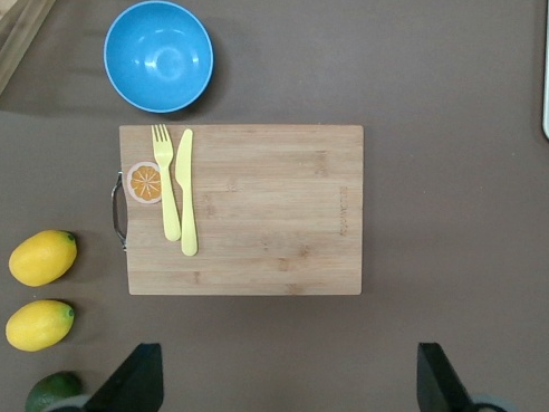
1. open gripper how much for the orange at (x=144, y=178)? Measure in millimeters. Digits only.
45
